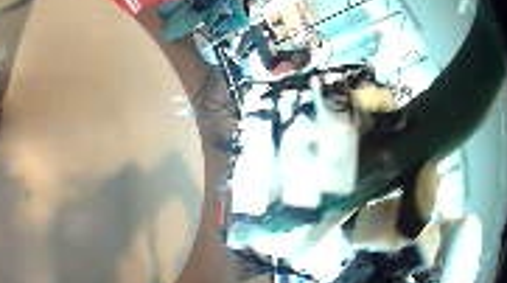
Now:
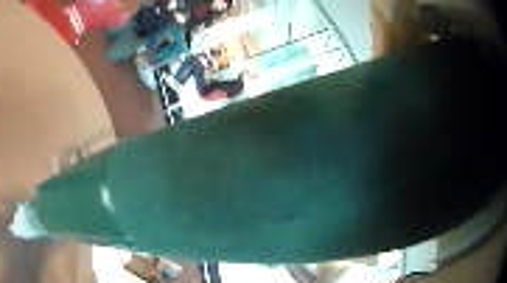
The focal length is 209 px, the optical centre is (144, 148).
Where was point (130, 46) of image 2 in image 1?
[186, 22]
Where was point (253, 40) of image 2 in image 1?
[311, 8]
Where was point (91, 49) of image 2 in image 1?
[149, 26]
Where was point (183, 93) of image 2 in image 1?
[248, 68]
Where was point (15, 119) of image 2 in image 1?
[88, 93]
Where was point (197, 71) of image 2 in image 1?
[260, 42]
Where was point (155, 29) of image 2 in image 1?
[211, 2]
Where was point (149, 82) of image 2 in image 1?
[211, 59]
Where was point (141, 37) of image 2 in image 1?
[197, 12]
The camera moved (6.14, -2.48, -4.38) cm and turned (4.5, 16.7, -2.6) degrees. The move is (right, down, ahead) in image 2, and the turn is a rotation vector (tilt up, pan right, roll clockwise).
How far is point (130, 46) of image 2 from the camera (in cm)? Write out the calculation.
In image 1: (186, 22)
Lens distortion: too large to triangulate
Depth ≈ 245.1 cm
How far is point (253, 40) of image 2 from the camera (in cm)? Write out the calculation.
In image 1: (311, 8)
Lens distortion: too large to triangulate
Depth ≈ 361.8 cm
